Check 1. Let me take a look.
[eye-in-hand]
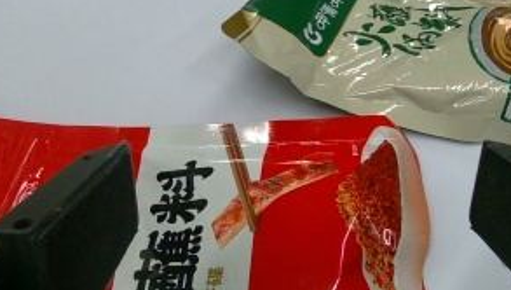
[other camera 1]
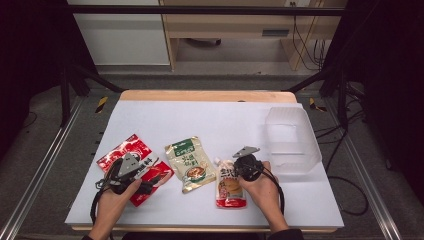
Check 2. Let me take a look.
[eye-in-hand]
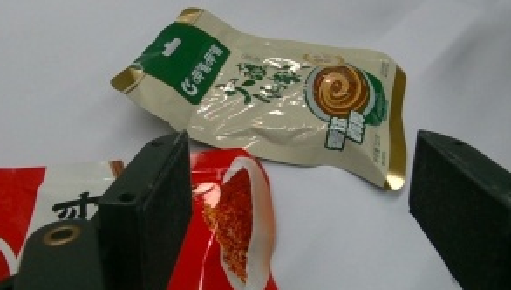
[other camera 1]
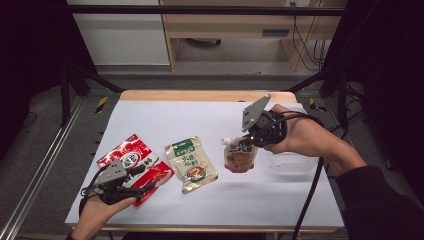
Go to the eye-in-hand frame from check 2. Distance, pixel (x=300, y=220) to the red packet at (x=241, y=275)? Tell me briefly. I get 4.8 centimetres.
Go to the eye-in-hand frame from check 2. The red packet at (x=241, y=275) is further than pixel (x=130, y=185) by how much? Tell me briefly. The red packet at (x=241, y=275) sits 8.9 centimetres further back.
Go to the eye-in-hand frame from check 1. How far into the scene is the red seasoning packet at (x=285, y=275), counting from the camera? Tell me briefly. 12.4 centimetres from the camera.
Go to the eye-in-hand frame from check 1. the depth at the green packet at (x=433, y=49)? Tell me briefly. That's 17.8 centimetres.
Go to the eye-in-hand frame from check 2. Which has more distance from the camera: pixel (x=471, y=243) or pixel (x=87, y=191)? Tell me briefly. Pixel (x=87, y=191).
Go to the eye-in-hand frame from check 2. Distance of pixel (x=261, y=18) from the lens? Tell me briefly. About 32.6 centimetres from the camera.
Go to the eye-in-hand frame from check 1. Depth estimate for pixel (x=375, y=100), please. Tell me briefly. 17.3 centimetres, roughly.
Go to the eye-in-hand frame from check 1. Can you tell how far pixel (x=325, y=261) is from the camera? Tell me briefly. 12.4 centimetres, roughly.
